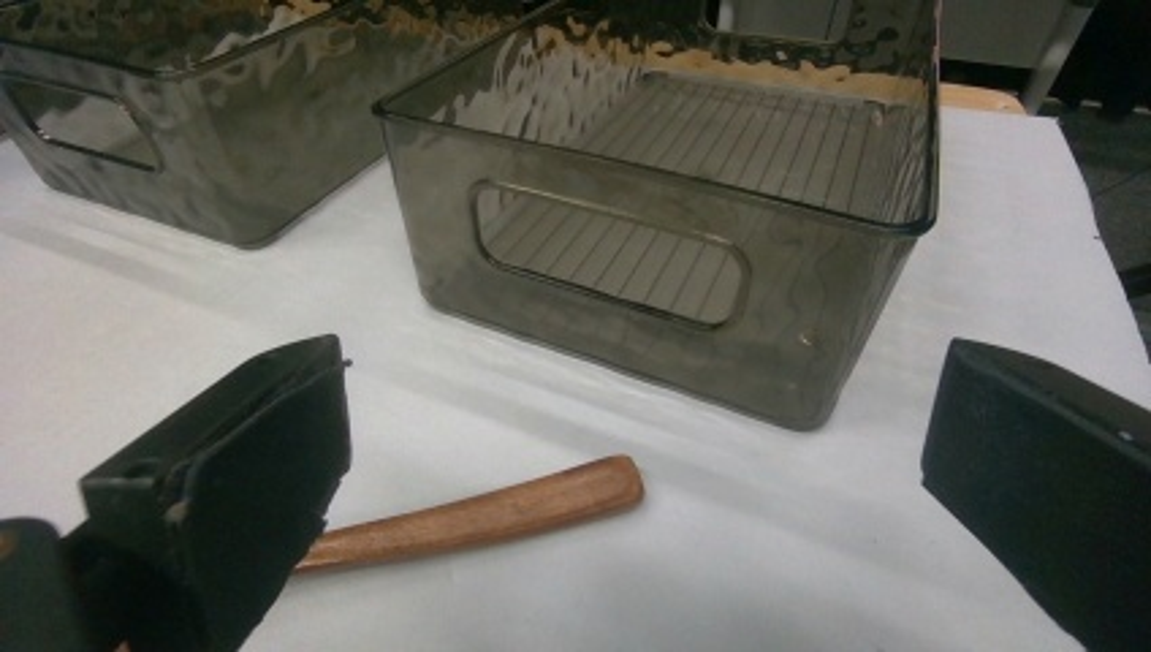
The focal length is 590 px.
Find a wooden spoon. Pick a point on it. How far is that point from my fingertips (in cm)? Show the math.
Where the fingertips would meet: pixel (621, 359), depth ≈ 11.2 cm
Wooden spoon: pixel (473, 517), depth ≈ 15.6 cm
Ahead = object depth - fingertip depth = 15.6 - 11.2 = 4.4 cm
Right of the fingertips ≈ -3.5 cm
Down from the fingertips ≈ 4.4 cm
Distance = √(ahead² + right² + down²) = √(4.4² + (-3.5)² + 4.4²) = 7.1 cm
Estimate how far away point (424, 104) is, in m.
0.196
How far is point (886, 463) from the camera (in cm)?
17.3
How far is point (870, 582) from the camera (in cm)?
14.8
